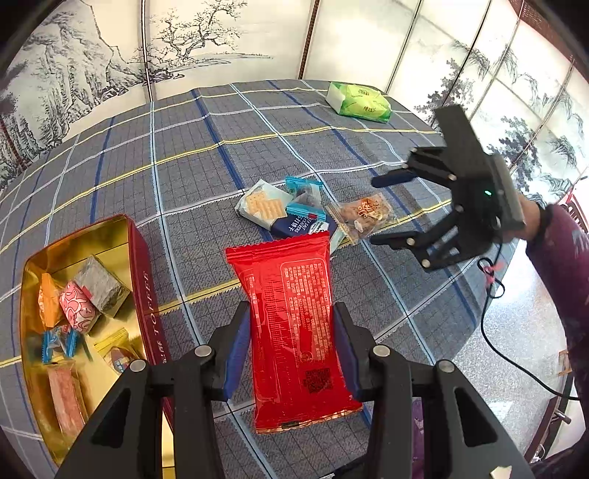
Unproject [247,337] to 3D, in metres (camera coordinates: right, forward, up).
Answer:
(-0.022, 0.102, -0.042)

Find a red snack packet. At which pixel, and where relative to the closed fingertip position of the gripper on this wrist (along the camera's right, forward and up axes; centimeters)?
(294,324), offset (0.1, -1.7, -0.4)

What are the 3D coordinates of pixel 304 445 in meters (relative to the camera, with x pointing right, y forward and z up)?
(0.010, 0.145, -0.172)

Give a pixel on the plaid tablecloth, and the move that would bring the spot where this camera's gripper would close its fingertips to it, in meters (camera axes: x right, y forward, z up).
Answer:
(191, 147), offset (-0.158, 0.172, 0.195)

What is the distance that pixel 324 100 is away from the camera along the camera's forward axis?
1.536 feet

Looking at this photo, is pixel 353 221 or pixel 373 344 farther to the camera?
pixel 353 221

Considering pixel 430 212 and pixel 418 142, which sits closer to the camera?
pixel 430 212

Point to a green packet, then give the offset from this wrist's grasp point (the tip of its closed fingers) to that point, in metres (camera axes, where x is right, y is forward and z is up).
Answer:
(359,102), offset (0.144, 0.271, 0.357)

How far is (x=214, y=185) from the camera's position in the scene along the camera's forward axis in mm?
269

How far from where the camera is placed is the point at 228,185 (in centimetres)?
27.2

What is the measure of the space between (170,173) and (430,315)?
1.266ft

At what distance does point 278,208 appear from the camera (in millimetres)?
246

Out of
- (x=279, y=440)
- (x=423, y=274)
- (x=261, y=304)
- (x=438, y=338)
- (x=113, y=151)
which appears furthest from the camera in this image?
(x=113, y=151)

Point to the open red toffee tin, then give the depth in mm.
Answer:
(143, 280), 166 mm

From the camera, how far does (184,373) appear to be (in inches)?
2.43

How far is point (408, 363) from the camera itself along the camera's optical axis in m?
0.066

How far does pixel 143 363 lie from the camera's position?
63mm

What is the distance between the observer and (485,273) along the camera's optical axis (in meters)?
0.275

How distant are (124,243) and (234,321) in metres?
0.200

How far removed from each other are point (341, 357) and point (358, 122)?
48.7 centimetres

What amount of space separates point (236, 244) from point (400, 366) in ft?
0.657

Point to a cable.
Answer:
(482, 324)
